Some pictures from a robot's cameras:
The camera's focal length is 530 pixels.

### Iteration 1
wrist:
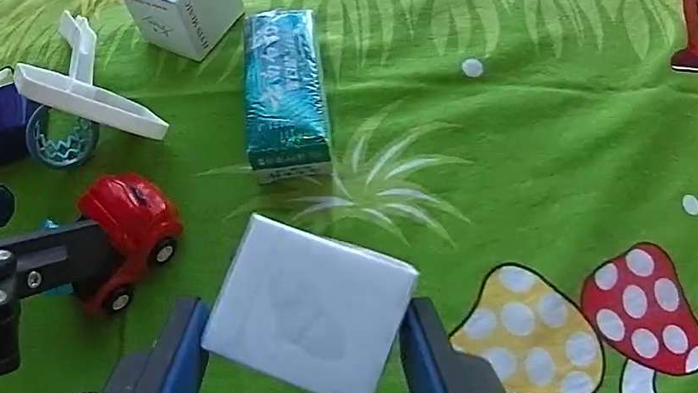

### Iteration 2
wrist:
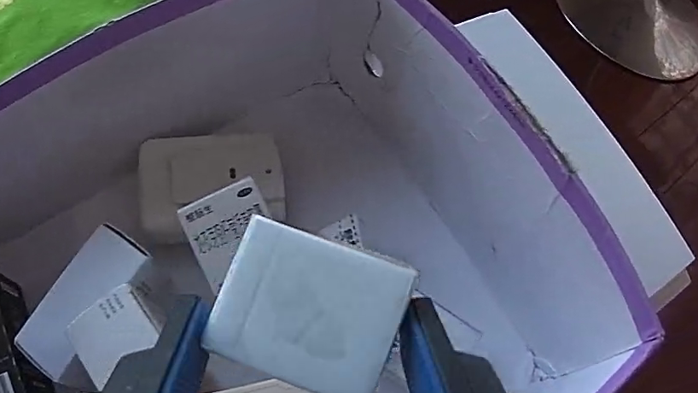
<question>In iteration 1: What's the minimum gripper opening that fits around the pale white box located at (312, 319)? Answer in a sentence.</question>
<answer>The width across the pale white box located at (312, 319) works out to 0.039 meters.</answer>
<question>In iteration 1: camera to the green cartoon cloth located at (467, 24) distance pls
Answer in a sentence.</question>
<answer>The range from the camera to the green cartoon cloth located at (467, 24) is 0.244 meters.</answer>
